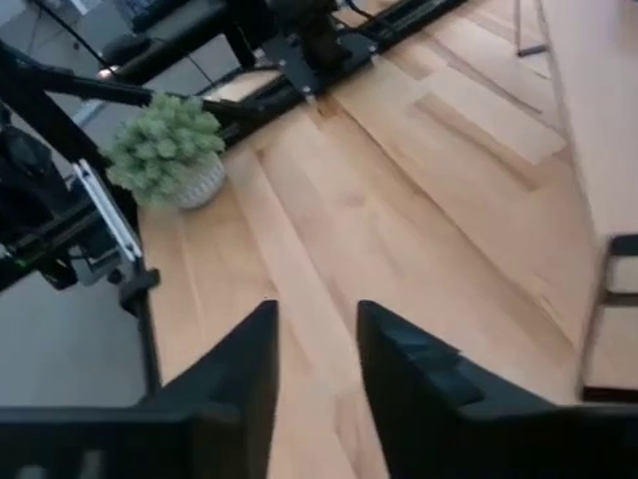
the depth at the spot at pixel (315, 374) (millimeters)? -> Approximately 380 mm.
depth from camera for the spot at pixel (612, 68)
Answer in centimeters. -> I'd say 27.5 cm.
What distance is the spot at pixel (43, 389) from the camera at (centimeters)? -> Close to 159.2 cm.
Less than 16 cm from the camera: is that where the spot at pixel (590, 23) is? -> no
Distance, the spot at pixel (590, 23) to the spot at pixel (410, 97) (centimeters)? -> Looks like 26.0 cm.
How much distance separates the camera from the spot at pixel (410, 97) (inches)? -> The depth is 21.9 in.
